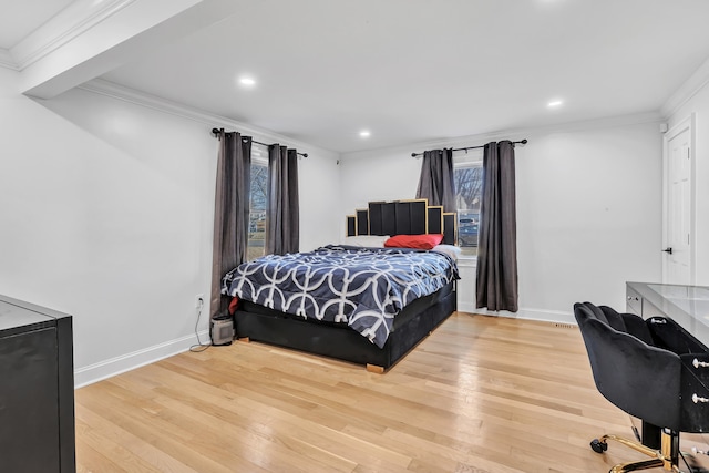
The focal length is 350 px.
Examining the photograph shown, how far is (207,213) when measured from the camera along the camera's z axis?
12.1 ft

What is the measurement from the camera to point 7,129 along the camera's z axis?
2377 mm

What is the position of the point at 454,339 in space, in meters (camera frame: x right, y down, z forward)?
(1.08, 1.11, 3.74)

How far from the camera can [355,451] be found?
1.89 meters

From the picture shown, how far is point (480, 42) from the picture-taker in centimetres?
231

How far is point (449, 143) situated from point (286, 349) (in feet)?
11.5

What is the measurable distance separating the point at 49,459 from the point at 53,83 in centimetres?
237

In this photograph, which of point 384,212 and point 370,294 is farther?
point 384,212

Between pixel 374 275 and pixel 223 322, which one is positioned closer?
pixel 374 275

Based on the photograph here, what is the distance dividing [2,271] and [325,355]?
245cm

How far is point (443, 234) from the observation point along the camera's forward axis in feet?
16.2

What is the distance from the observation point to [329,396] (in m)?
2.52

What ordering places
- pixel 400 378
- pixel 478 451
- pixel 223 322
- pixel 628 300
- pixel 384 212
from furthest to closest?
pixel 384 212, pixel 223 322, pixel 400 378, pixel 628 300, pixel 478 451

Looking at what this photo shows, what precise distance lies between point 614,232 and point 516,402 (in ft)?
9.19

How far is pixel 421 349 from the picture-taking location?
136 inches

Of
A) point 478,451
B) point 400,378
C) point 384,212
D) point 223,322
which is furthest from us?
point 384,212

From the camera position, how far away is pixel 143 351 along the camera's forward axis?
314cm

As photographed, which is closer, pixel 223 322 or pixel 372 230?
pixel 223 322

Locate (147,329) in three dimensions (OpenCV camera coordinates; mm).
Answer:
(-1903, 857, 3193)

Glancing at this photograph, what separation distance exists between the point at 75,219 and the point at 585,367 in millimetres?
4348

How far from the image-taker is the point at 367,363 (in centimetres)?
299

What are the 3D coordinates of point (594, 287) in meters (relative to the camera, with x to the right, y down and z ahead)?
(2.87, 0.61, 4.14)

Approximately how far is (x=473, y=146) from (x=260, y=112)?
2.85 m
